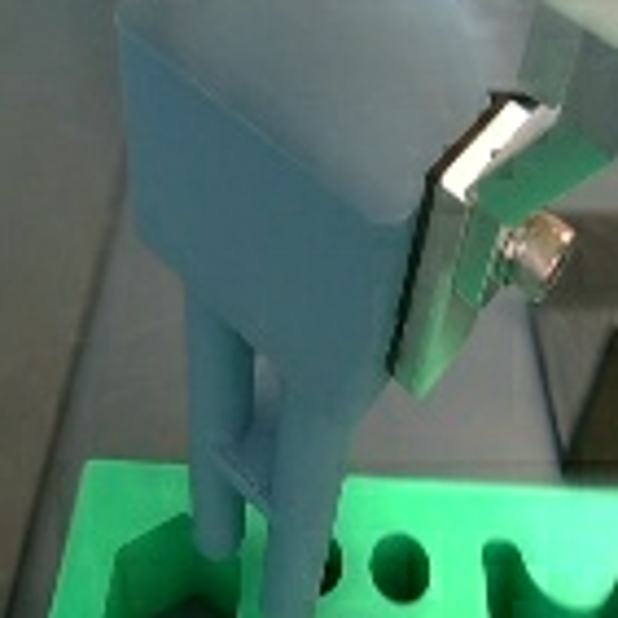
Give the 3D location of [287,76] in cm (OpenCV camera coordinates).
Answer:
(-0.4, -3.2, 12.9)

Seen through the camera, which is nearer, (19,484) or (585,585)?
(585,585)

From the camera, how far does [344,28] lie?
13.7cm

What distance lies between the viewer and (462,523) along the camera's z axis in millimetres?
260

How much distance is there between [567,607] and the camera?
245mm

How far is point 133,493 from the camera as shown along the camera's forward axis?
0.26m

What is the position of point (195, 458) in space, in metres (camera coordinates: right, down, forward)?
(-0.034, 0.034, 0.203)

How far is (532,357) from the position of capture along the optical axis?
0.37 metres

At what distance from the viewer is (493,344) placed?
0.38 metres

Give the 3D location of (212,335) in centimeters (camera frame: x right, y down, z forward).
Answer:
(-2.4, 0.5, 17.3)

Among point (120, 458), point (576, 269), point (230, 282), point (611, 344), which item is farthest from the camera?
point (576, 269)

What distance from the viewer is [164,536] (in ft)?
0.86

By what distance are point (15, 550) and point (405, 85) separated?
247mm

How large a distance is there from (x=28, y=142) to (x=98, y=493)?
191 millimetres

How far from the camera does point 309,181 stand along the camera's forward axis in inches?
4.76

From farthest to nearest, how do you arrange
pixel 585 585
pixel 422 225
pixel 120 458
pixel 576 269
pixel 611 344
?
pixel 576 269, pixel 120 458, pixel 611 344, pixel 585 585, pixel 422 225

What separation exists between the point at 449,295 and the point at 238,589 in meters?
0.17

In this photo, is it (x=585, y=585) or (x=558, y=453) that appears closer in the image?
(x=585, y=585)

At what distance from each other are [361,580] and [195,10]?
167 mm

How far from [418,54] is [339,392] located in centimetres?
5.1

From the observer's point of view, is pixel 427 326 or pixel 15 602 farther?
pixel 15 602

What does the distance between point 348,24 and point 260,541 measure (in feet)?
0.53

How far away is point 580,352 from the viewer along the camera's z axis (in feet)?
1.16
